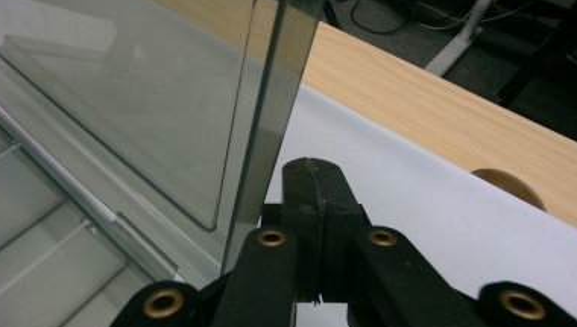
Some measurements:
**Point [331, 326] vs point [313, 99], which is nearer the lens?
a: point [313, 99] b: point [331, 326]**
b

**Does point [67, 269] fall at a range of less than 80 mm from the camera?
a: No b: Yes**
a

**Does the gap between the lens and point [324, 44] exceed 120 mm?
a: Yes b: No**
a

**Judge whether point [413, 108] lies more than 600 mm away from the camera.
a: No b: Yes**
a

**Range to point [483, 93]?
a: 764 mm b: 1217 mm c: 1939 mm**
b

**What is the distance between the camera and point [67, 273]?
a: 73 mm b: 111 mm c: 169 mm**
b

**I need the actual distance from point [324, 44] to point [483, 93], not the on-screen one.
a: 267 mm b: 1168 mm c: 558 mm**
b

